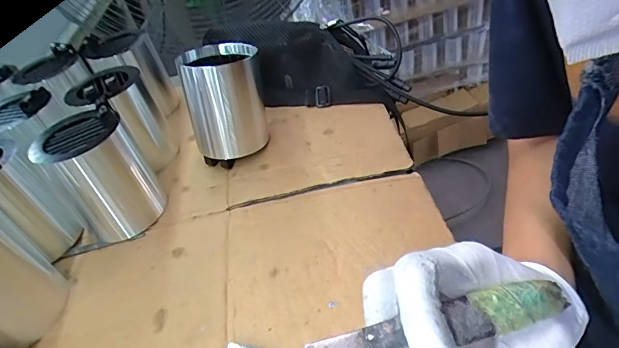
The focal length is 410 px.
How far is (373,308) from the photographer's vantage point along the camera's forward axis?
0.208 meters

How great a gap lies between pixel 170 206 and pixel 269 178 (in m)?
0.115

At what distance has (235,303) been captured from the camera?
35.1cm

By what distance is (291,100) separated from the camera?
1.996 ft

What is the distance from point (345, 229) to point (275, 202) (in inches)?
3.45

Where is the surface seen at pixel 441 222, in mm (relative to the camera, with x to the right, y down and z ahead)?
(123, 46, 383)

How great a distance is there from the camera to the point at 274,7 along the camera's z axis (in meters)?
1.204

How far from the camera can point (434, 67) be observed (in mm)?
1705

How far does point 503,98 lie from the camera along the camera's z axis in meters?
0.351

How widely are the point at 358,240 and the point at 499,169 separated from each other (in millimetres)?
1251

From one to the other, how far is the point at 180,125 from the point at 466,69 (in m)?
1.488

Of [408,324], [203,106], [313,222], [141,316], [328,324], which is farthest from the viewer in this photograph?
[203,106]

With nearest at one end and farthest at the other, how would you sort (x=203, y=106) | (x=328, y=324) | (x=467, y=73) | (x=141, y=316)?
(x=328, y=324) → (x=141, y=316) → (x=203, y=106) → (x=467, y=73)

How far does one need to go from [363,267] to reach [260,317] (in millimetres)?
97

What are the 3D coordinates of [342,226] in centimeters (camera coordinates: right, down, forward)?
(3.2, 5.1, 39.2)

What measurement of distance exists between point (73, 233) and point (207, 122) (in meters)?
0.188

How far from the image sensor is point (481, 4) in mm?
1595

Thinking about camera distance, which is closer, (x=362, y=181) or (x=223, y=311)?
(x=223, y=311)

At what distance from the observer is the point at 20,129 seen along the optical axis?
1.424ft

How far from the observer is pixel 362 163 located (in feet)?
1.503

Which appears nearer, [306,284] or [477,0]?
[306,284]

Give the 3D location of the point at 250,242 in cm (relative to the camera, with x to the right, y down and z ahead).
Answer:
(-5.7, 6.7, 40.0)

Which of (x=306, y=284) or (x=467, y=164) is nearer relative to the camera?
(x=306, y=284)
